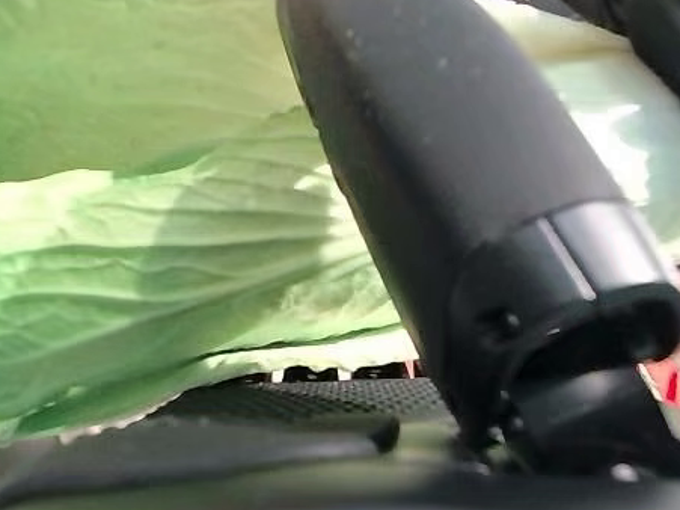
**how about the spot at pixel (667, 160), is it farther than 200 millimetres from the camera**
no

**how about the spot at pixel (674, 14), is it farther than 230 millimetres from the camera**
no

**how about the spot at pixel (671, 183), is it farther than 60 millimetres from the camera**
yes

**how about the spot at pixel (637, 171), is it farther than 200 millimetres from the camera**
no

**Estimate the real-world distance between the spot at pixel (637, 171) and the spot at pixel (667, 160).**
about 1.1 centimetres

